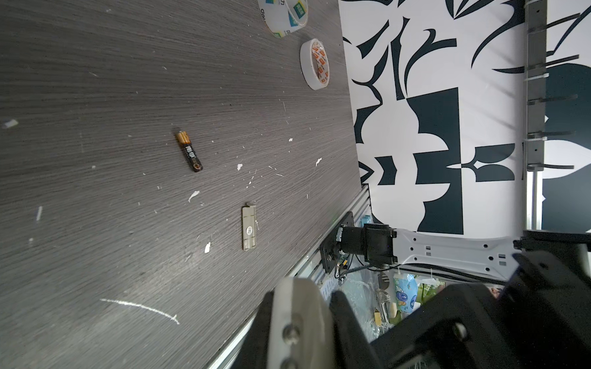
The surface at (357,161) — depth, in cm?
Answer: 74.3 cm
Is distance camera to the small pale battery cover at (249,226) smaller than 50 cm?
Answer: yep
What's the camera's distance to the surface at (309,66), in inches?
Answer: 17.6 in
